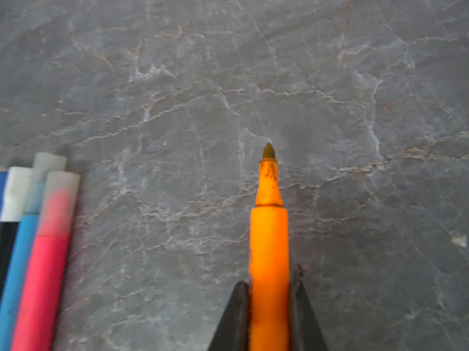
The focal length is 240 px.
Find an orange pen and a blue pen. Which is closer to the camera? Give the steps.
Orange pen: pixel (269, 259), depth ≈ 8.3 cm
Blue pen: pixel (47, 161), depth ≈ 15.9 cm
Compare the depths: 8.3 < 15.9
Closer to the camera: orange pen
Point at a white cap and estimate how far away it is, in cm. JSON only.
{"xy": [18, 173], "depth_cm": 15.4}
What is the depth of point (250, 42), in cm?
15.6
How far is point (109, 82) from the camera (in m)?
0.177
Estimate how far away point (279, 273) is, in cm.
8.2
